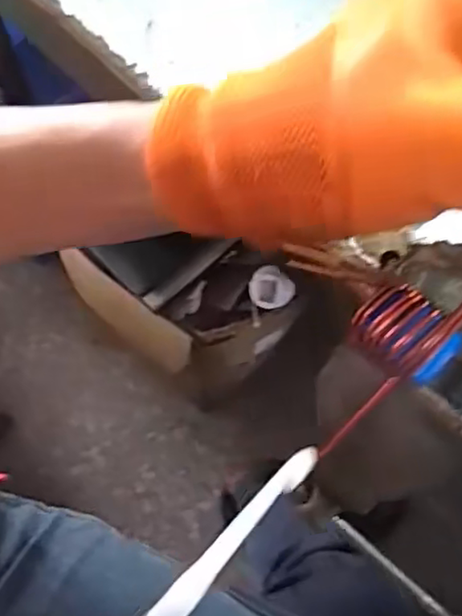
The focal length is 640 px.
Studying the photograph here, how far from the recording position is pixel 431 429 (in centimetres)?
19.3

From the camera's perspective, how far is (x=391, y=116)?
16.6 cm

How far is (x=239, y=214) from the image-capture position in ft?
0.663

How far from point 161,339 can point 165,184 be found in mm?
612

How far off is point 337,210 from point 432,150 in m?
0.031

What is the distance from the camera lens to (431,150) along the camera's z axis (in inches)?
6.55

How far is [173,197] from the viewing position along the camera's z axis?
21.7cm

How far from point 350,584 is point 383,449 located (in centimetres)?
32.0

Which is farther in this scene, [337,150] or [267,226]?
[267,226]

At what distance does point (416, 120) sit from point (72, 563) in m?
0.327

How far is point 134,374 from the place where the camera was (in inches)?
39.93

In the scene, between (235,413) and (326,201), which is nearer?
(326,201)

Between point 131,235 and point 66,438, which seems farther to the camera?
point 66,438

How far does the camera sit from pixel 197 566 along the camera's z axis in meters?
0.206

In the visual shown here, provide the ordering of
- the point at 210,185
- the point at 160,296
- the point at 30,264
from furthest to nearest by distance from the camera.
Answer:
the point at 30,264 > the point at 160,296 > the point at 210,185

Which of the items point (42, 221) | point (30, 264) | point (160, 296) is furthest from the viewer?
point (30, 264)

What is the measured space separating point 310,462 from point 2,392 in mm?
931

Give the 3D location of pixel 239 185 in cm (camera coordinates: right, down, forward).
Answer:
(0.2, -3.7, 19.3)

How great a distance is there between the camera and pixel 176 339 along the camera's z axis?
2.652 feet

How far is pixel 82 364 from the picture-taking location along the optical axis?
1039mm

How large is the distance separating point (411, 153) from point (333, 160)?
21 millimetres

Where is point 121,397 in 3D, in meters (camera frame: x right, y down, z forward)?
(-0.170, 0.140, 1.005)

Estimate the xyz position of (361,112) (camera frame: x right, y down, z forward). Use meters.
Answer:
(0.034, -0.052, 0.169)
